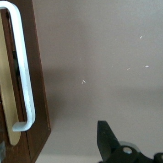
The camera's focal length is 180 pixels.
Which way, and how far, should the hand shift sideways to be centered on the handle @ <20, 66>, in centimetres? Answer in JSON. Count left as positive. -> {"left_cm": 3.5}
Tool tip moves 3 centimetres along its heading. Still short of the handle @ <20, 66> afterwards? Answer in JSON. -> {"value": true}
